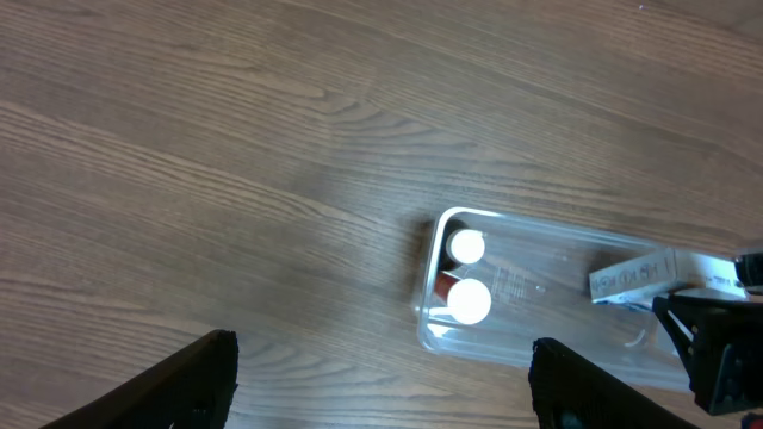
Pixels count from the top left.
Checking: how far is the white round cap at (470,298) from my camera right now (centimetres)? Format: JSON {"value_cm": 29.9}
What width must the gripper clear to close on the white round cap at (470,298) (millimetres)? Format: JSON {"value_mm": 34}
